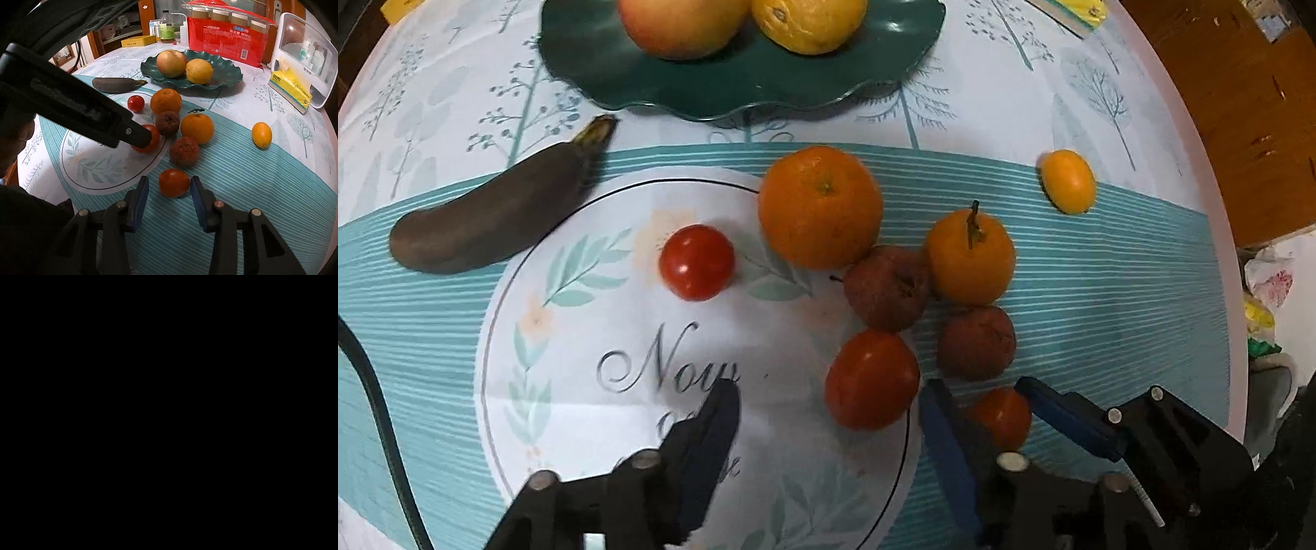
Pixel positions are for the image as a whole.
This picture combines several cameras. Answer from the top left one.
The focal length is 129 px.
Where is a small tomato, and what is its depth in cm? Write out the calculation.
Position in the image: (174, 183)
Edge pixels: (174, 168), (174, 198)
Size in pixels = 198 − 168 = 30 px
True size ≈ 2.8 cm
Depth = focal length × true size / size in pixels = 129 × 2.8 / 30 = 12.0 cm
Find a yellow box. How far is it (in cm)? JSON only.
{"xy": [137, 41], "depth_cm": 48.9}
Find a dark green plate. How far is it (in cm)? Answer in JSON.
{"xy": [228, 74], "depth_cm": 25.4}
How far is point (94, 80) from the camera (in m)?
0.247
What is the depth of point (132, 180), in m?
0.136
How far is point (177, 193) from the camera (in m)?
0.112
